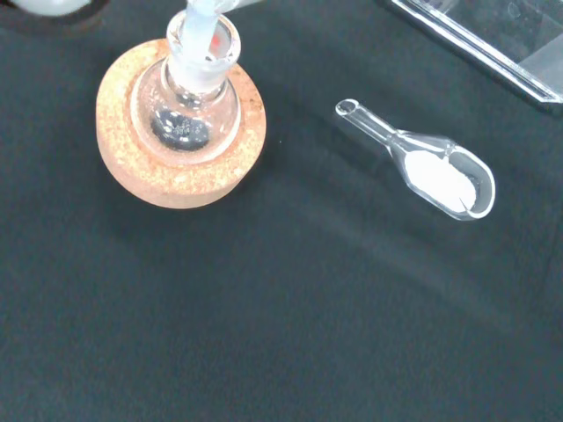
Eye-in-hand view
Depth reading at the spot at pixel (301, 39)?
(a) 32.0 cm
(b) 61.2 cm
a

Depth reading at the spot at pixel (501, 326)?
(a) 31.8 cm
(b) 14.6 cm
a

Depth reading at the spot at pixel (33, 130)?
(a) 25.8 cm
(b) 18.1 cm
a

